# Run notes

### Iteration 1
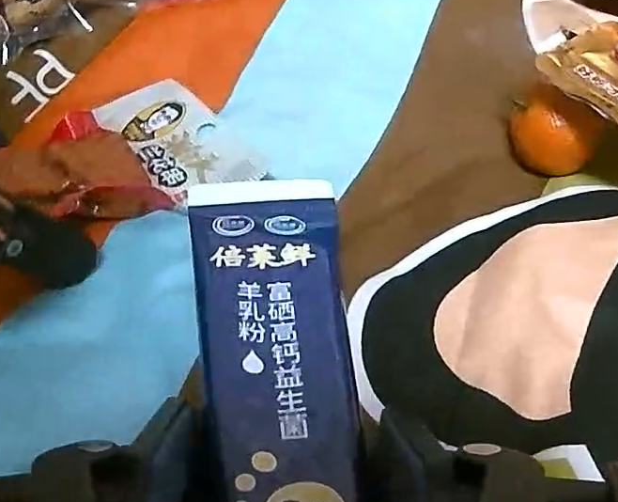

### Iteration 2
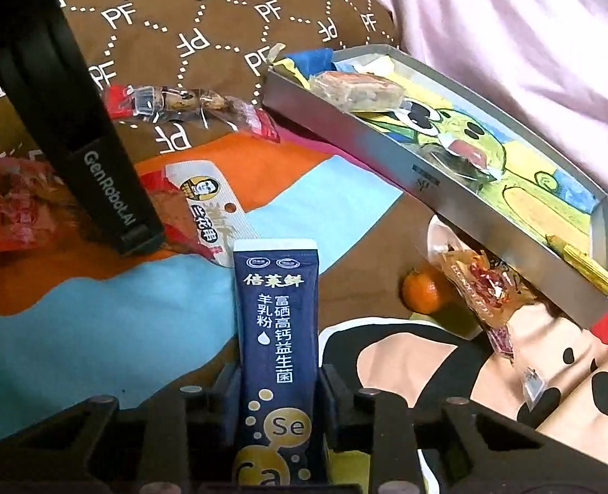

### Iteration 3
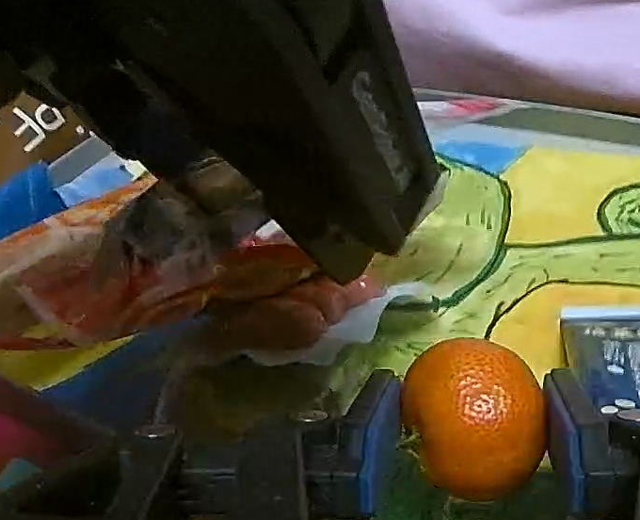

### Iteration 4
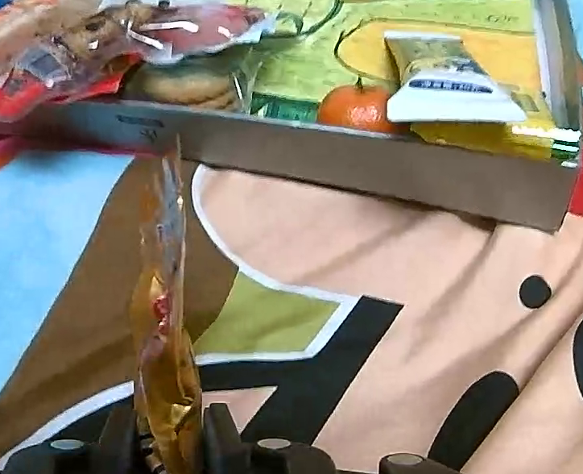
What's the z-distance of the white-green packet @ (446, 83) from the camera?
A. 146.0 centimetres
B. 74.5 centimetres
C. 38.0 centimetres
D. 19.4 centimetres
D

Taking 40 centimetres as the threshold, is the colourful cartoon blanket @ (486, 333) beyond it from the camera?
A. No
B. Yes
A

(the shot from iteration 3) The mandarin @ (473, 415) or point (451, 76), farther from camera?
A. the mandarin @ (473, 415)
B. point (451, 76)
B

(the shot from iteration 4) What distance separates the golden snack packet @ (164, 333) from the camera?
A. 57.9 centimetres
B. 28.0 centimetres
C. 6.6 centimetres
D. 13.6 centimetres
D

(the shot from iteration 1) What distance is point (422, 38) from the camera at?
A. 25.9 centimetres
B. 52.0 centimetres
A

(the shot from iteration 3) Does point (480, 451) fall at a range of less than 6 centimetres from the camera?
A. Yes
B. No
B

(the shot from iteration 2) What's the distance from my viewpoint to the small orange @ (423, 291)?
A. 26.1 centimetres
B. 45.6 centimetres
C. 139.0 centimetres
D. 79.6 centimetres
A

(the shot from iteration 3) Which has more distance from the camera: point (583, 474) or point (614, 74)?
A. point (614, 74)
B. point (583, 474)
A

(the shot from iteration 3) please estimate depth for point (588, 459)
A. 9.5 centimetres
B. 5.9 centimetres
A

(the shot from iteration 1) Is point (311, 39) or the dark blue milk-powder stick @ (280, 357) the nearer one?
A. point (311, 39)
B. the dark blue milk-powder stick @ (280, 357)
B

